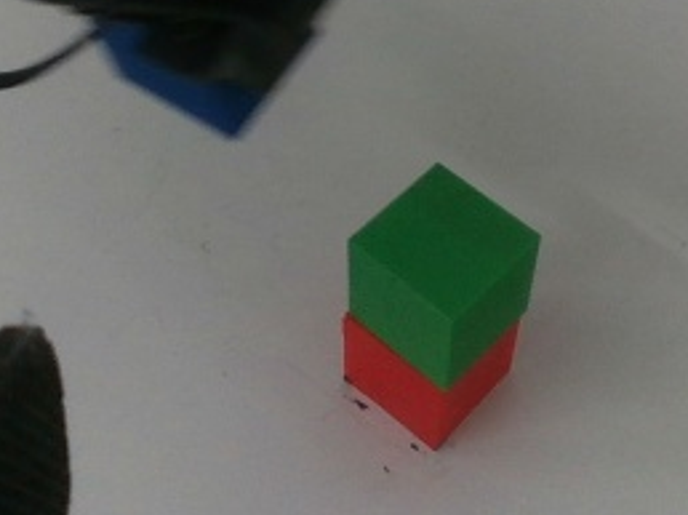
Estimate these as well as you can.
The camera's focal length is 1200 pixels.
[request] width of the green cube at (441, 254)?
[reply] about 2.6 inches
